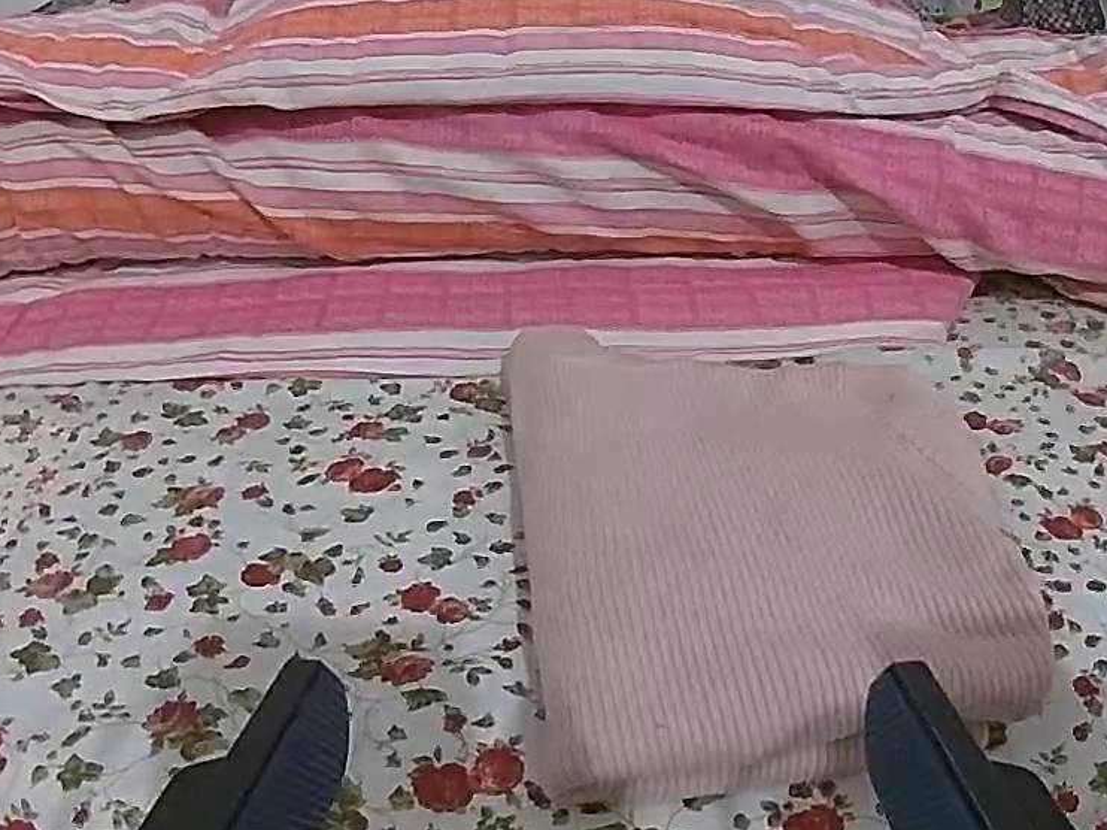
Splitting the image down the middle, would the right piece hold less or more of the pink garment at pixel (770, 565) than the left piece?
More.
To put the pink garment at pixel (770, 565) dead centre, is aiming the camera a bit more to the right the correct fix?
Yes.
